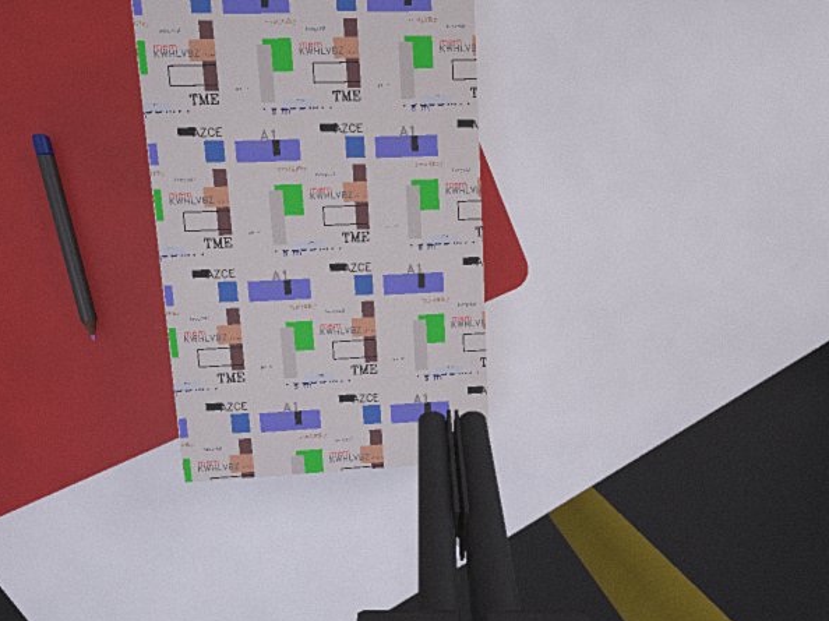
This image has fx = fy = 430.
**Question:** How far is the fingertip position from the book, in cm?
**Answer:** 14 cm

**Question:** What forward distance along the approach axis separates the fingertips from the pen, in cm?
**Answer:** 14 cm

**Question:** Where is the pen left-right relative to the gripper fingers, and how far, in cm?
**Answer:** left by 20 cm

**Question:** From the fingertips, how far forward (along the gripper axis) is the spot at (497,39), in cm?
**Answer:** 21 cm

